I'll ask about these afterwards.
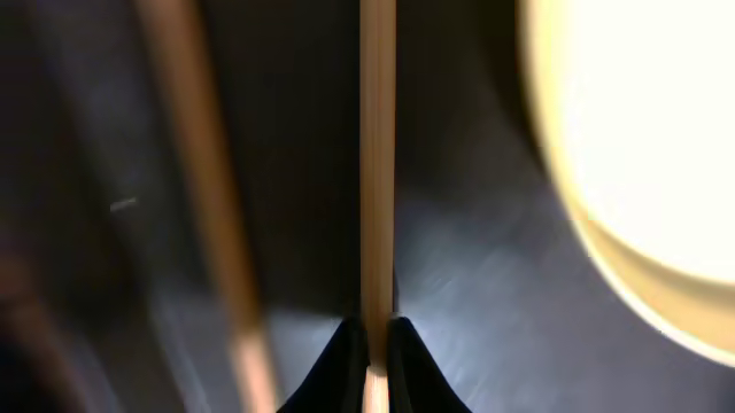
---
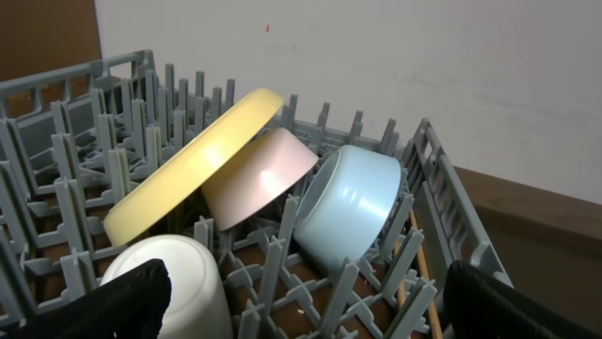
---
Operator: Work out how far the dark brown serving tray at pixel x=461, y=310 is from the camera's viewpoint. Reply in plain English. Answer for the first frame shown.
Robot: I'd estimate 4 inches.
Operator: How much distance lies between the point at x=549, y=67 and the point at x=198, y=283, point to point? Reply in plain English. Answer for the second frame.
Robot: Roughly 24 inches in a straight line.
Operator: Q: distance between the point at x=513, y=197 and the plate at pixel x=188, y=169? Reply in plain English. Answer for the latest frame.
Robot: Just about 22 inches.
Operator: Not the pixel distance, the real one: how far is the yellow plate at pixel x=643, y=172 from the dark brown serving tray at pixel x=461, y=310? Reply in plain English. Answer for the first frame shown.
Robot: Around 2 inches, point to point.
